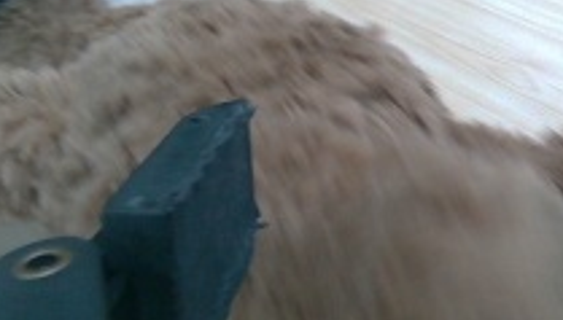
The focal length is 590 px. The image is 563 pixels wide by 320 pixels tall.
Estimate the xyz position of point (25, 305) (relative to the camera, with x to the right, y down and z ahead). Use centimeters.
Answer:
(-2.5, 1.4, 6.4)

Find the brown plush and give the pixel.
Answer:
[351, 186]

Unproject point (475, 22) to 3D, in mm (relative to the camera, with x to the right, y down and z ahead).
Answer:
(128, -90, 367)

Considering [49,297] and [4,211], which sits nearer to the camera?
[49,297]

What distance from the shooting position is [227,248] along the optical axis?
90mm

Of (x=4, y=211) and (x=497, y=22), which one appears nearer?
(x=4, y=211)

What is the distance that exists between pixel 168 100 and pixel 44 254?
12.4cm

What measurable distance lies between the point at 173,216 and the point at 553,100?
11.50 inches

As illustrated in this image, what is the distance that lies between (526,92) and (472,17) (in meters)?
0.080

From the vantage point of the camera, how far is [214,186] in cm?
8.5

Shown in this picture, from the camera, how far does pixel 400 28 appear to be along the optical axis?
373 millimetres

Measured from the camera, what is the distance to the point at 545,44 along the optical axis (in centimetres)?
34.4

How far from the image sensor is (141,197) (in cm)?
7.5

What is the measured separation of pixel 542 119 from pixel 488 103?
0.031 metres

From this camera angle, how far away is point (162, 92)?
194 millimetres

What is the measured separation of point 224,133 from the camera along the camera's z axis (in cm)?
9.2

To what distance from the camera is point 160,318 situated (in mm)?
76
